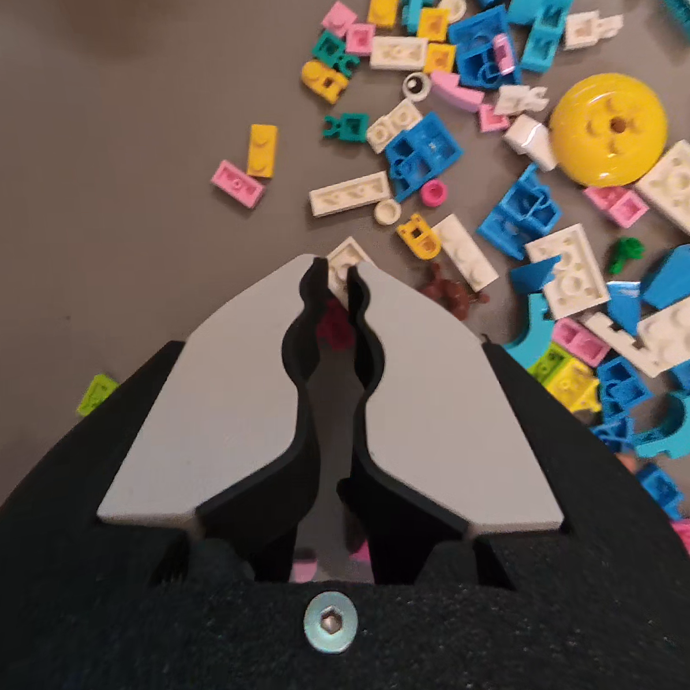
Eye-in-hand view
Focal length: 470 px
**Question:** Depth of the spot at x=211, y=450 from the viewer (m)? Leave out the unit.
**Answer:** 0.074

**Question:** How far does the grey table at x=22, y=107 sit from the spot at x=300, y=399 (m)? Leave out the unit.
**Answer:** 0.160

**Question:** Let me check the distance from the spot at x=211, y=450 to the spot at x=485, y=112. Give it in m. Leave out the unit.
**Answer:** 0.121

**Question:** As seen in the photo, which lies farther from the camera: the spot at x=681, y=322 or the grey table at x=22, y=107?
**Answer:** grey table at x=22, y=107

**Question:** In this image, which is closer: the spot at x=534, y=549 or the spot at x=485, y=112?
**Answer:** spot at x=534, y=549

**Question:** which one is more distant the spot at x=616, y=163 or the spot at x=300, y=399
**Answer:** spot at x=616, y=163

